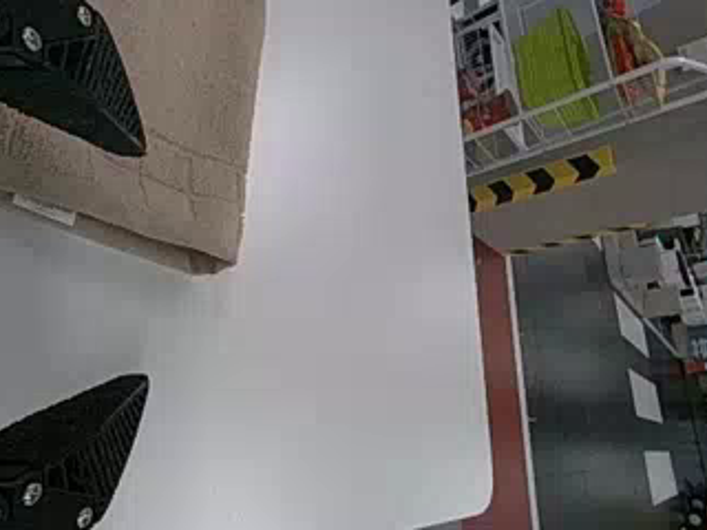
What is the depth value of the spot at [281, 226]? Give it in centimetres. 35.9 cm
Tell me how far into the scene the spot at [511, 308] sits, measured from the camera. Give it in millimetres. 3248 mm
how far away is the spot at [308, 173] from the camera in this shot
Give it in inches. 15.7 in
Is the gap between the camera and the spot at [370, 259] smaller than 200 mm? No
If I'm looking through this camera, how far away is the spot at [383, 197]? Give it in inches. 18.9 in
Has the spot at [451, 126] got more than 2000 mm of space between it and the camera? No
